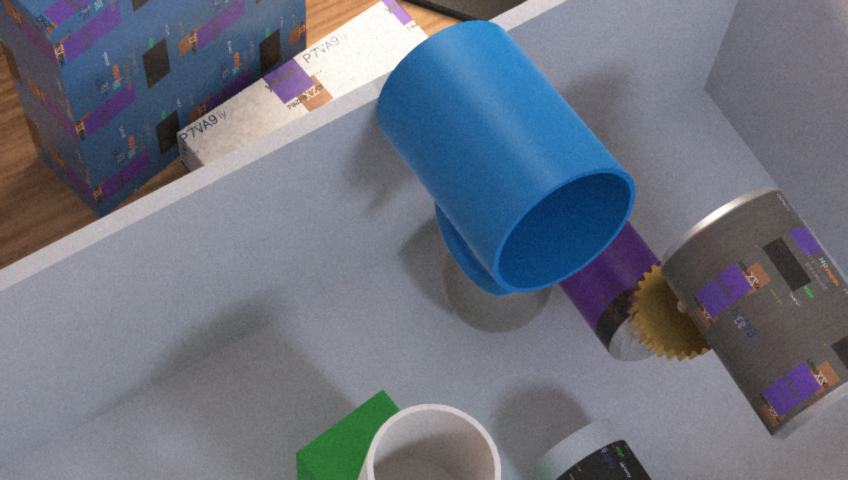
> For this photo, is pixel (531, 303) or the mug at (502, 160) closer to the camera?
That's the mug at (502, 160).
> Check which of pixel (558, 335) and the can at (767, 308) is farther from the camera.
My answer is pixel (558, 335).
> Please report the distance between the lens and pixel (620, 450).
Around 39 in.
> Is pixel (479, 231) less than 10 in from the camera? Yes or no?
No
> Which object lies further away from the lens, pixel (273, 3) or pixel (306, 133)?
I think pixel (273, 3).
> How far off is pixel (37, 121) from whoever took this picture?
It's roughly 41 in from the lens.
